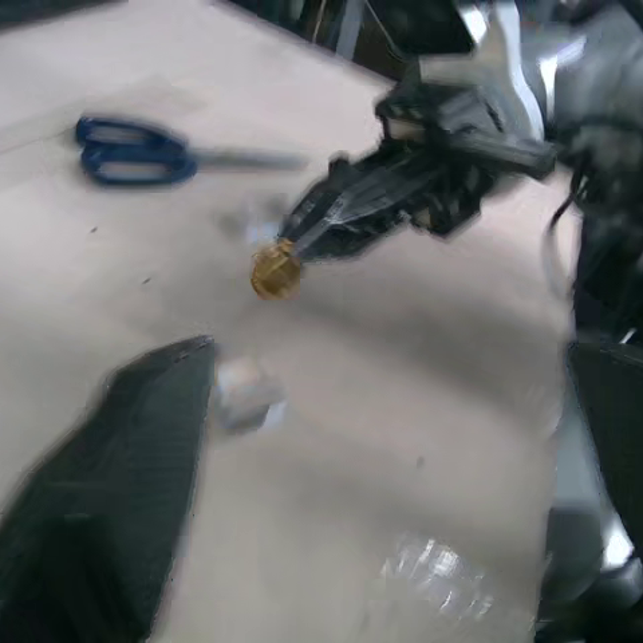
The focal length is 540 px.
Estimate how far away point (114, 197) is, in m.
0.333
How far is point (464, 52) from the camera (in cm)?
21.0
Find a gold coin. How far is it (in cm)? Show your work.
Pixel: (273, 272)
Edges: (275, 241), (275, 299)
Size in pixels = 299 - 241 = 58 px
True size ≈ 2.2 cm
Distance from the camera = focal length · true size / size in pixels = 540 · 2.2 / 58 = 20.5 cm
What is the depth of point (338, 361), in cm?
29.3
